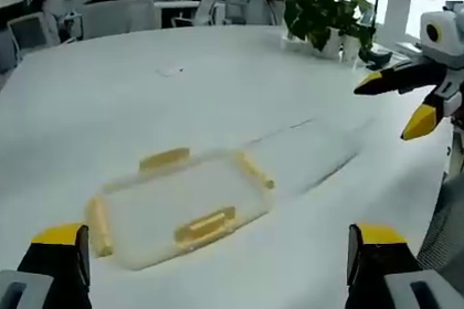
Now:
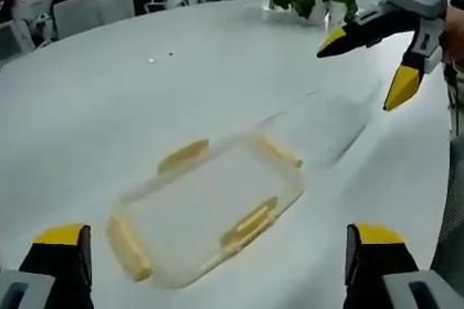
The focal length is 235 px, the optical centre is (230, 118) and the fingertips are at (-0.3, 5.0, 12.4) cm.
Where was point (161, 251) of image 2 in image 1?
[125, 237]
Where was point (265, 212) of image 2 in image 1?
[221, 219]
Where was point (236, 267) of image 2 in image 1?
[188, 264]
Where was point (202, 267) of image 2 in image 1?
[157, 257]
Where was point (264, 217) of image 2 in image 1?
[220, 224]
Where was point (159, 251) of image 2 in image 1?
[124, 236]
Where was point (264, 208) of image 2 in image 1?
[221, 214]
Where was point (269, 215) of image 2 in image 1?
[225, 224]
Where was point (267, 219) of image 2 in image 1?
[224, 227]
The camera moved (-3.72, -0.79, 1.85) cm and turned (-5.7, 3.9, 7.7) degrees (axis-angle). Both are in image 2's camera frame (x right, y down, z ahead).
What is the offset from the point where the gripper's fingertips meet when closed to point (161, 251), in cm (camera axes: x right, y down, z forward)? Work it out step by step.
Same point in image 1: (125, 237)
Lens distortion: too large to triangulate
Estimated depth ≈ 17.0 cm
Right of the camera ≈ -5.9 cm
Down from the camera ≈ 11.3 cm
Offset = (right, down, depth) - fingertips = (-5.9, 11.3, 17.0) - (-0.3, 5.0, 12.4) = (-5.6, 6.3, 4.6) cm
Would the fingertips close on that exact spot? no
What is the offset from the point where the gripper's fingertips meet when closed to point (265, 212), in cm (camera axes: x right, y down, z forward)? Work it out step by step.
Same point in image 1: (221, 219)
Lens distortion: small
Corrected for the turn = (221, 219) rotated by (5.7, -3.9, -7.7) degrees = (217, 194)
Parallax in x = 217 - 265 = -48 px
Pixels from centre = 217 - 230 = -13 px
Depth = (focal length × move right - pixels from centre × move ahead) / parallax = (235 × (-3.72) - (-13) × 1.85) / (-48) = (-874.2 - (-24.05)) / (-48) = -850.15 / (-48) = 17.7 cm
Right of the camera ≈ 2.9 cm
Down from the camera ≈ 7.6 cm
Offset = (right, down, depth) - fingertips = (2.9, 7.6, 17.7) - (-0.3, 5.0, 12.4) = (3.2, 2.6, 5.3) cm
Would the fingertips close on that exact spot? no
